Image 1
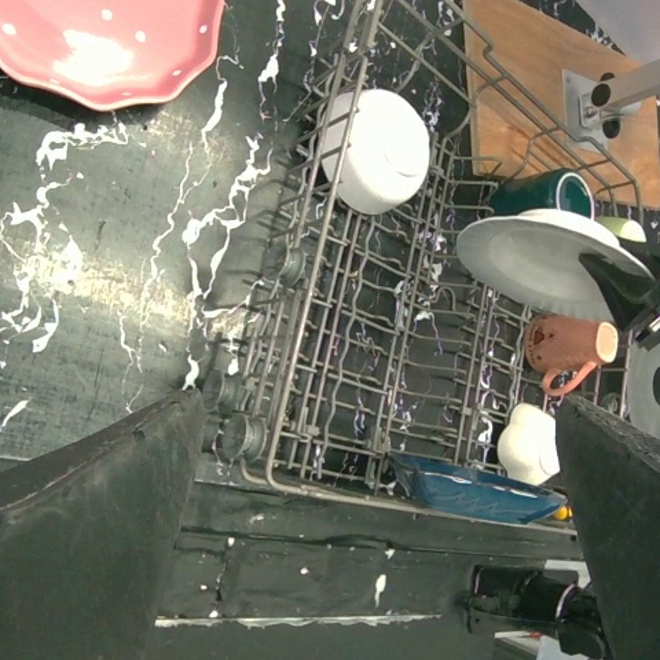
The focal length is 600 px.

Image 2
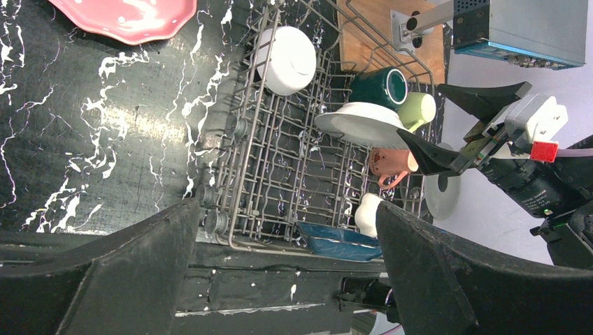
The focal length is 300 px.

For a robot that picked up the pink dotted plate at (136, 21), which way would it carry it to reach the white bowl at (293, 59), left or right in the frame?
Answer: right
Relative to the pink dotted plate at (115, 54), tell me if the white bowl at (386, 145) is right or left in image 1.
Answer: right
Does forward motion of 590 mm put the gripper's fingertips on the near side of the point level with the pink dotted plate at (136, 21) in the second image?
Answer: no
